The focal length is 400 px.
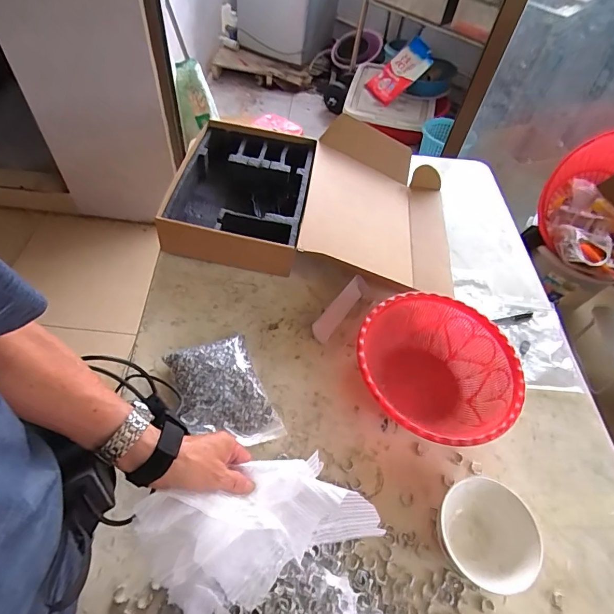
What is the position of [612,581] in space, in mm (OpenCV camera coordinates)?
(414, 372, 547)

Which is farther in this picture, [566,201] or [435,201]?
[566,201]

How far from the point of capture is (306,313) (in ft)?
2.42

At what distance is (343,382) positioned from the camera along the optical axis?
26.14 inches

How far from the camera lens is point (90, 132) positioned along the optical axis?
147.0 centimetres

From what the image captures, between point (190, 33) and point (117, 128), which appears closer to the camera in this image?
point (117, 128)

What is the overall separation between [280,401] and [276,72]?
2.30m

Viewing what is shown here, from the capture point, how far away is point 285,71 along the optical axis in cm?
231.3

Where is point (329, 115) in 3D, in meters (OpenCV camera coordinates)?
(0.129, -1.129, 2.351)

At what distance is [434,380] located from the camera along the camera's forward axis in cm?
66.8

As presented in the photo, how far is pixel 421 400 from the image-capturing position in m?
0.67

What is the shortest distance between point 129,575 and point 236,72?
8.366 ft

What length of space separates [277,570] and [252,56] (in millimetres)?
2536

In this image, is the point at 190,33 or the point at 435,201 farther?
the point at 190,33

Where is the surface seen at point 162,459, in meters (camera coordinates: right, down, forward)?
(-0.139, 0.146, 0.379)

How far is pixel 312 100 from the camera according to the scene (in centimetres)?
235.8

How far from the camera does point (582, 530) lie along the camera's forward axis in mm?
580

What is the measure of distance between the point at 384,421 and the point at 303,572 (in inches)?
9.57

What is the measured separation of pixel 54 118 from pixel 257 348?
1.35 metres

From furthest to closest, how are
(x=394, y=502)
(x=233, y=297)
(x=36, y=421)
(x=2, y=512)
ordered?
(x=233, y=297)
(x=394, y=502)
(x=36, y=421)
(x=2, y=512)

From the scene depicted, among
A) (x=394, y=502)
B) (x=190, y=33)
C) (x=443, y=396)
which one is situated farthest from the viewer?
(x=190, y=33)

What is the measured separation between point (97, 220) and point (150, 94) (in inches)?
25.81

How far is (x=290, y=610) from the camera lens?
1.439 ft
